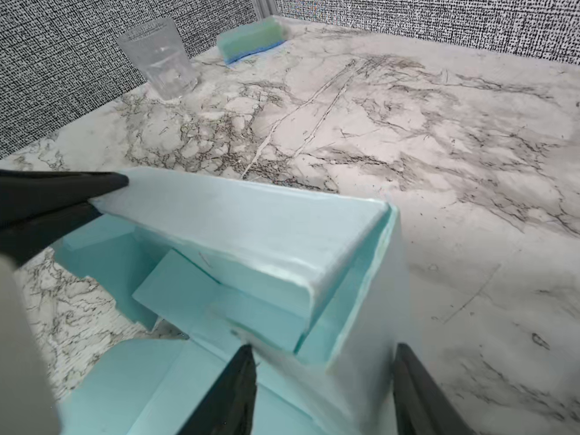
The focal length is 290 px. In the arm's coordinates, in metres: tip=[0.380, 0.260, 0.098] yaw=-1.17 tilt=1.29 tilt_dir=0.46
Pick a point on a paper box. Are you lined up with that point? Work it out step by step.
Paper box: pixel (245, 233)
Going straight down, the gripper lands at: (322, 360)
Error right in the picture: about -0.016 m
Error up in the picture: about 0.023 m
Picture right, in the arm's axes = (cos(yaw), sin(yaw)) = (cos(-1.17), sin(-1.17)) = (0.390, -0.921)
Picture up, in the arm's axes = (-sin(yaw), cos(yaw)) = (0.921, 0.390)
Move = error right * picture right + error up * picture up = -0.016 * (0.390, -0.921) + 0.023 * (0.921, 0.390) = (0.015, 0.024) m
New position = tip + move = (0.380, 0.260) + (0.015, 0.024) = (0.395, 0.284) m
Length of the move = sqrt(0.015^2 + 0.024^2) = 0.028 m
Lined up (within 0.02 m)? 0.028 >= 0.02, so no
